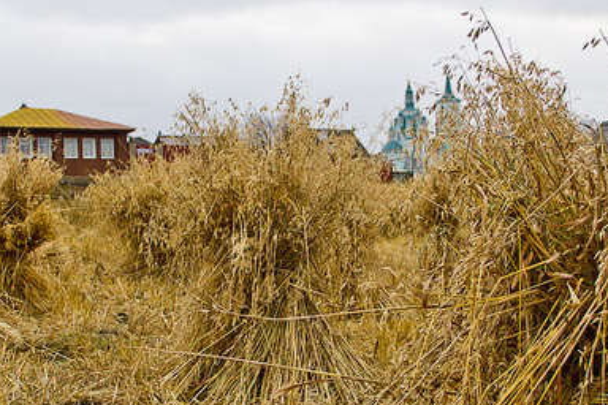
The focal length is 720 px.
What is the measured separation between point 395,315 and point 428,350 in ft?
8.97

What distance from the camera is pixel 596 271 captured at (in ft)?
5.56

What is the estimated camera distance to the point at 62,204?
16.7 m

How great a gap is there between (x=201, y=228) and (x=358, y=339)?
1132 millimetres

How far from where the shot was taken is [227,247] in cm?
401

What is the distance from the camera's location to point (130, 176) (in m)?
10.1

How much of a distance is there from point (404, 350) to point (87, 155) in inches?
1935

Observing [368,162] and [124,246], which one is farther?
[124,246]

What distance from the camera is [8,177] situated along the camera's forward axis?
6.50 metres

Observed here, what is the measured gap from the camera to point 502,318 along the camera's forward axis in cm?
182

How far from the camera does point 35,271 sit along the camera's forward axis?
21.3 ft

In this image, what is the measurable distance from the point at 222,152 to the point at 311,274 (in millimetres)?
894

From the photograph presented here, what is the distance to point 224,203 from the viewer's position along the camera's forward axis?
4081 mm

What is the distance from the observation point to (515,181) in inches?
71.7

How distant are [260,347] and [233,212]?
2.59 feet

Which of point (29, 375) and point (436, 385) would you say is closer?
point (436, 385)

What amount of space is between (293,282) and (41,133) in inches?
1842

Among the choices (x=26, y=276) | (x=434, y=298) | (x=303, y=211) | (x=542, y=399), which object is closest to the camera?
(x=542, y=399)

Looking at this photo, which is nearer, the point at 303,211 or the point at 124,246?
the point at 303,211

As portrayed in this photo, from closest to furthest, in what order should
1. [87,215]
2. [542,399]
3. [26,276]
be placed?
1. [542,399]
2. [26,276]
3. [87,215]

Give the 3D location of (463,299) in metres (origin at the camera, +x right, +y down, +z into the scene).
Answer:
(0.41, 0.25, 1.82)

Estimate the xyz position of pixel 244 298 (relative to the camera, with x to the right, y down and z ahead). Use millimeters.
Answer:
(-322, 525, 3878)

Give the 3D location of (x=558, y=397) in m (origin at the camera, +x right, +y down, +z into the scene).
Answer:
(0.61, 0.47, 1.67)
